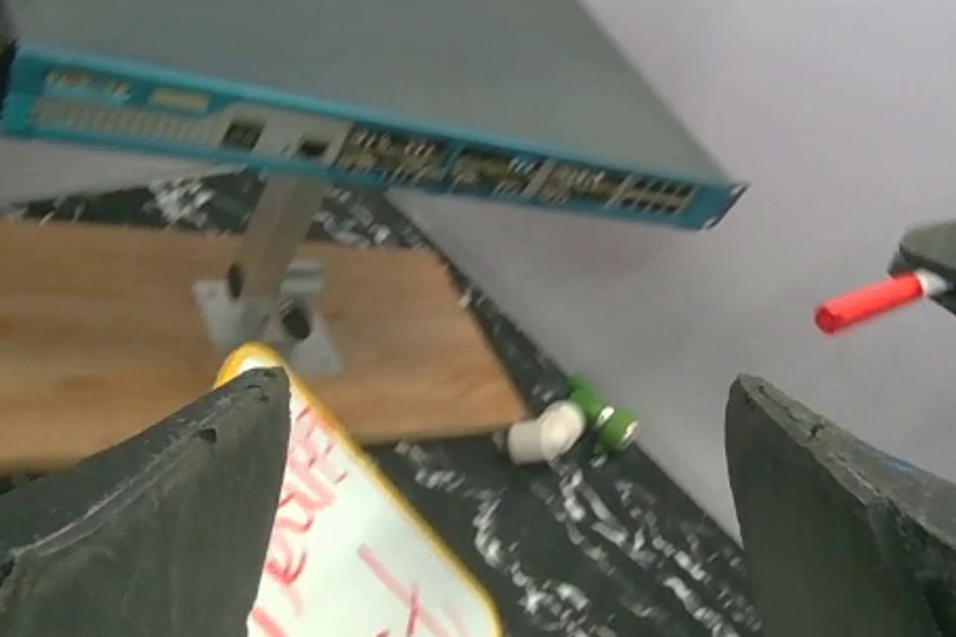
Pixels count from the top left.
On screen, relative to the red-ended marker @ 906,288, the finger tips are lower.
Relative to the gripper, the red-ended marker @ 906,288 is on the right.
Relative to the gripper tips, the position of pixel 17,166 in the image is higher.
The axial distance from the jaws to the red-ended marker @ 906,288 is 13 cm.
